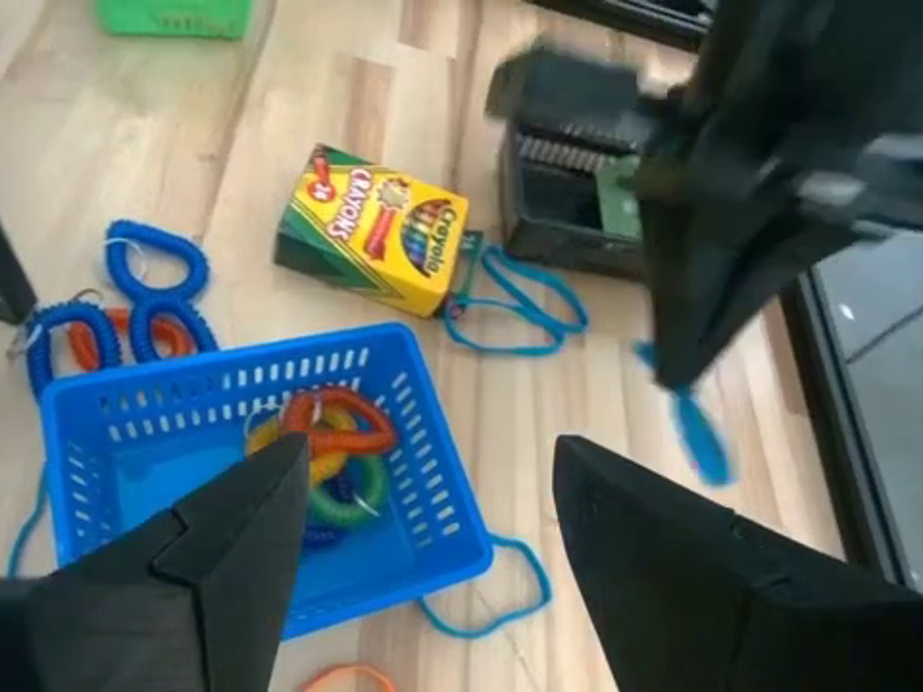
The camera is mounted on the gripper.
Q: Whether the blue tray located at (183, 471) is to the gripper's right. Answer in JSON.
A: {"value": false}
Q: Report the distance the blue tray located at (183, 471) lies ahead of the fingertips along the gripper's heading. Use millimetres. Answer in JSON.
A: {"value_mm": 151}
